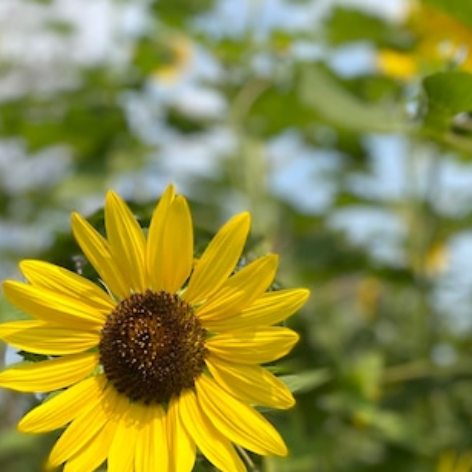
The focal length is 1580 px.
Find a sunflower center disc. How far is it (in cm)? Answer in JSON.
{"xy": [152, 347], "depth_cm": 50.0}
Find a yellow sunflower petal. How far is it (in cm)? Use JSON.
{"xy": [154, 463], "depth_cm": 49.0}
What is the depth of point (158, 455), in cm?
49.1
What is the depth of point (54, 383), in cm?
50.2
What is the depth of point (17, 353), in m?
0.520
